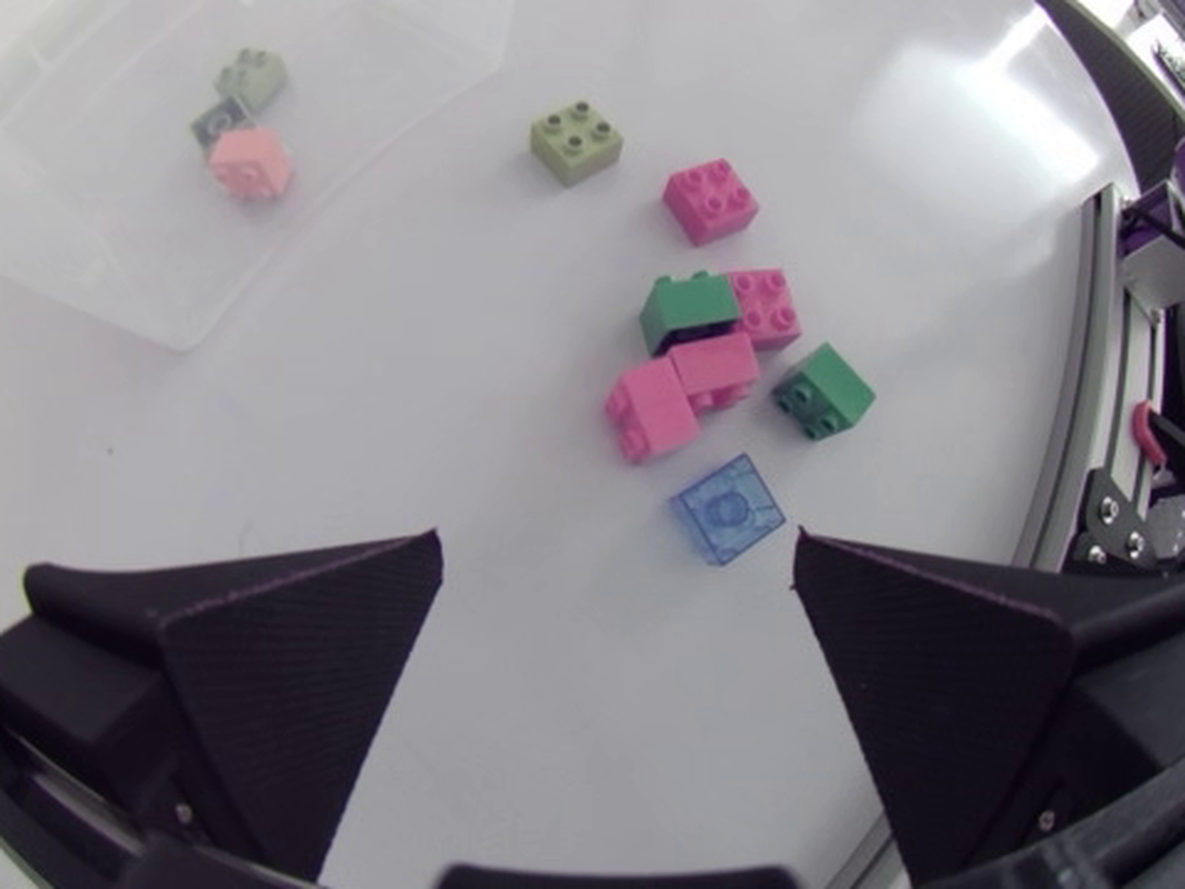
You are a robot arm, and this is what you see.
[request] What distance is the blue brick from the camera at?
Options: 439 mm | 960 mm | 200 mm | 2102 mm
[reply] 200 mm
[request] Width of the blue brick please.
Options: 51 mm | 35 mm | 74 mm
[reply] 35 mm
